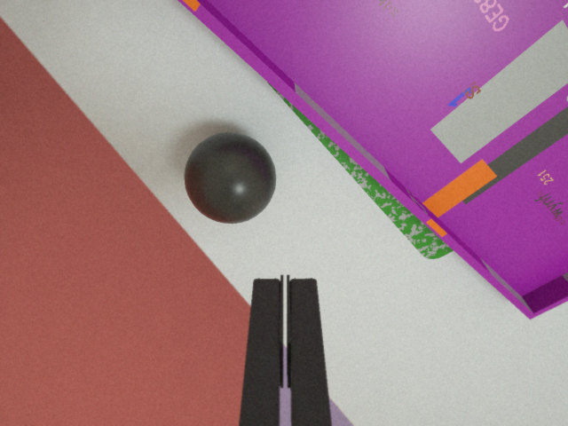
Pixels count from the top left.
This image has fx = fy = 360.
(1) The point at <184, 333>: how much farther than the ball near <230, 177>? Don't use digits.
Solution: fifty centimetres
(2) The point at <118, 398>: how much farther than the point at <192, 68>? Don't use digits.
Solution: thirty-one centimetres
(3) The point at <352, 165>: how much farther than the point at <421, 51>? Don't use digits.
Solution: four centimetres
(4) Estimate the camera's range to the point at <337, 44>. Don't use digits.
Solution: fifteen centimetres
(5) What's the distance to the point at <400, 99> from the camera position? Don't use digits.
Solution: seventeen centimetres
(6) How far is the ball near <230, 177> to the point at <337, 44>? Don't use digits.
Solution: seven centimetres
